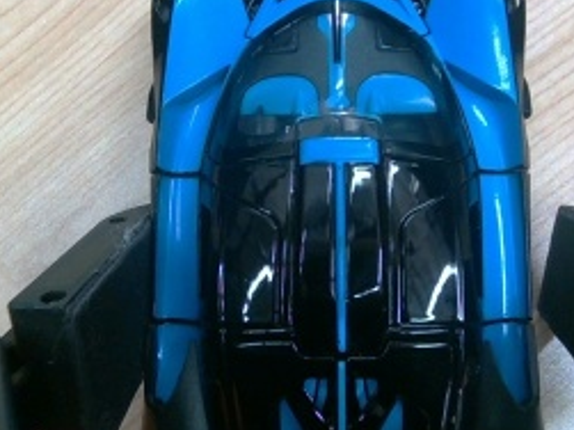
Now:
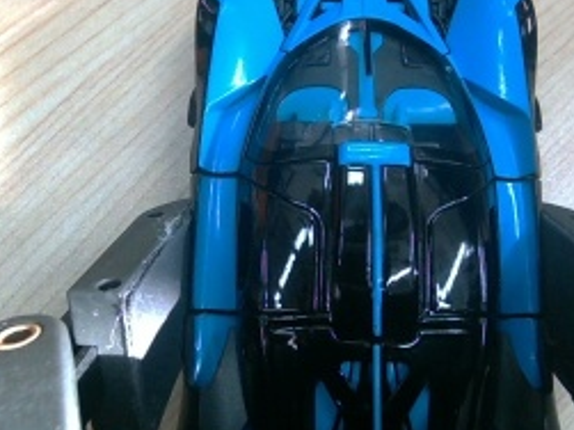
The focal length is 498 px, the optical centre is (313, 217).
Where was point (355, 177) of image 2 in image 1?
moved
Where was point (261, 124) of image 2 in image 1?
moved
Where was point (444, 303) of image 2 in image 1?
moved
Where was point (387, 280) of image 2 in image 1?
moved
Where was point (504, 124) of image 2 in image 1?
moved
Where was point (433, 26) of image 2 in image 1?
moved
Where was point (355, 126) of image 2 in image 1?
moved
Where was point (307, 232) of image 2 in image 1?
moved
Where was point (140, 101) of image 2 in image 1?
out of view
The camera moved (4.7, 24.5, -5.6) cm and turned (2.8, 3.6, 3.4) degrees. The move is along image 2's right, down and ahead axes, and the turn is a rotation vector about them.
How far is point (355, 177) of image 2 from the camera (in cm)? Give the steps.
In image 1: it moved, so can't triangulate
Depth by eye ≈ 7.5 cm
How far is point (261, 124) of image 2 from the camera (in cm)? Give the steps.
In image 1: it moved, so can't triangulate
Depth by eye ≈ 8.2 cm
